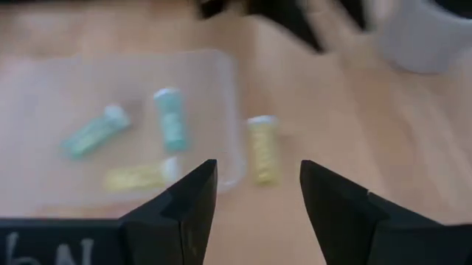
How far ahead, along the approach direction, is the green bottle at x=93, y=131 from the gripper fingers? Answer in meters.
Around 0.139 m
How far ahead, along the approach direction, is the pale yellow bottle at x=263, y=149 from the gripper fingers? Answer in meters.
Around 0.129 m
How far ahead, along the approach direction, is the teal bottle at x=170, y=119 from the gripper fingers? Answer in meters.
Around 0.153 m
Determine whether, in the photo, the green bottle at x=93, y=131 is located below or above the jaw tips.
Above
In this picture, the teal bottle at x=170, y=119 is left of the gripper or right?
Left
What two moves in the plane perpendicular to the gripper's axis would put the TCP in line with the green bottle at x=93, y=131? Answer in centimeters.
16.2 cm left, 3.1 cm down
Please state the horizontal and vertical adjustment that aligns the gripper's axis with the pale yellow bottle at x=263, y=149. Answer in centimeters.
1.7 cm right, 4.7 cm down
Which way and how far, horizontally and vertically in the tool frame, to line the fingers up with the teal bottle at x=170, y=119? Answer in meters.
0.082 m left, 0.022 m down
